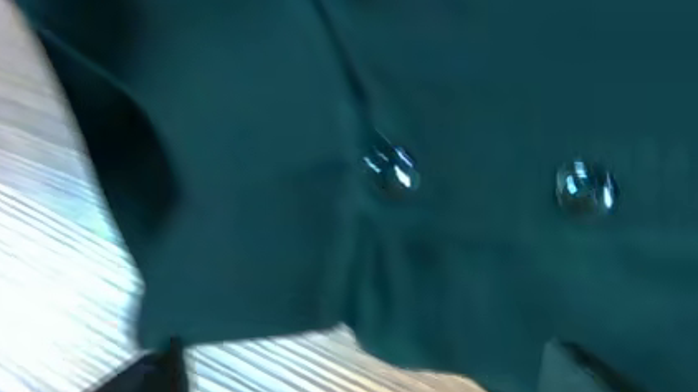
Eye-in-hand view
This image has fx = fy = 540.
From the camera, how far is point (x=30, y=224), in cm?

28.5

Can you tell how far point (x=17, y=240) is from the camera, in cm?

29.2

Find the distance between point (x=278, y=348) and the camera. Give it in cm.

25.1

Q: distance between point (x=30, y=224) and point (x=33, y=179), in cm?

2.5

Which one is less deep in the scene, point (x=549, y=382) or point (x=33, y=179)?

point (x=549, y=382)

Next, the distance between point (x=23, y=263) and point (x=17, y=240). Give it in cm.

1.3

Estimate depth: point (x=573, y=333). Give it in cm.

15.6

